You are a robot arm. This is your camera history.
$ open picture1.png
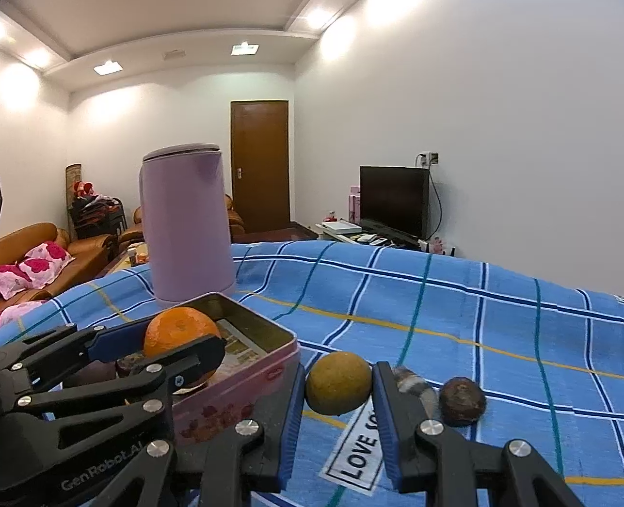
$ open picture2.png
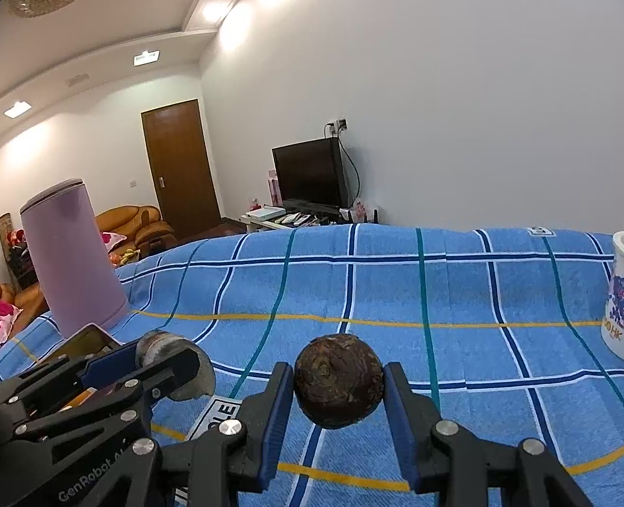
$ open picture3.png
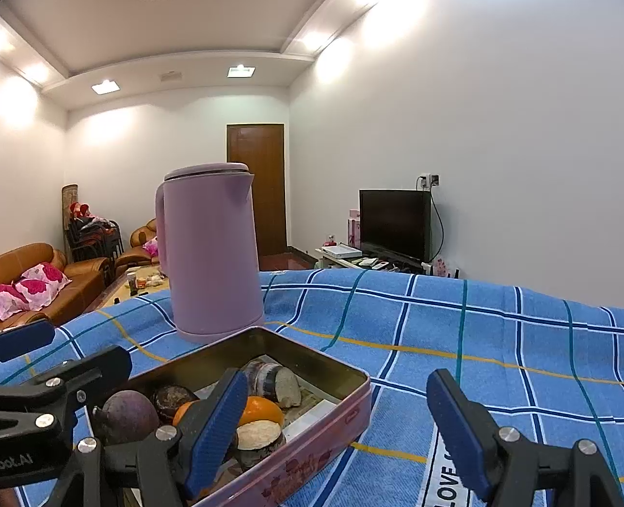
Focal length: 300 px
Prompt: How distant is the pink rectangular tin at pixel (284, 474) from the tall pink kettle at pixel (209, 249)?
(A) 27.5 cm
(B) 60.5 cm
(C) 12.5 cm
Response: (A) 27.5 cm

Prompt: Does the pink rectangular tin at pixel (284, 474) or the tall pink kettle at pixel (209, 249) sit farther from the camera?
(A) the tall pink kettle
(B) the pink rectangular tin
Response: (A) the tall pink kettle

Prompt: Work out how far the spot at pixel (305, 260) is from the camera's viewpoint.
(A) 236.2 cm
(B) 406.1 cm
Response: (B) 406.1 cm

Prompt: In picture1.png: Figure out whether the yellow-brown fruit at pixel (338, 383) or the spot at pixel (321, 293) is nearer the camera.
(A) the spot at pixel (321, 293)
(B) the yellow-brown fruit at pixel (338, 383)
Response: (B) the yellow-brown fruit at pixel (338, 383)

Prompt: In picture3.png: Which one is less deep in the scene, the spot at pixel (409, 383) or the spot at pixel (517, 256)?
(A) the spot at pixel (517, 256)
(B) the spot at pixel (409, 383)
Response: (B) the spot at pixel (409, 383)

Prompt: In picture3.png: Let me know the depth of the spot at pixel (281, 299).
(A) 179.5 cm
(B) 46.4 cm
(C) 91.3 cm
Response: (B) 46.4 cm

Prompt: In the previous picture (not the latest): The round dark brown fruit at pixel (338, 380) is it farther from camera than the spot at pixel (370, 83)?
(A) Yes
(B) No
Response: (B) No

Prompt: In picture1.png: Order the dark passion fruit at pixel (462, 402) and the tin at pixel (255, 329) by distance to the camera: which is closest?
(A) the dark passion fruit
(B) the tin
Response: (A) the dark passion fruit

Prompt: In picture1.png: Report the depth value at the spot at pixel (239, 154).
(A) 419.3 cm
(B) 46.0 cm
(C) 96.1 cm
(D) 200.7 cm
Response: (A) 419.3 cm

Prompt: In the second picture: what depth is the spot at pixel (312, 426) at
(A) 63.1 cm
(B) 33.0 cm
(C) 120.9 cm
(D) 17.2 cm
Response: (D) 17.2 cm

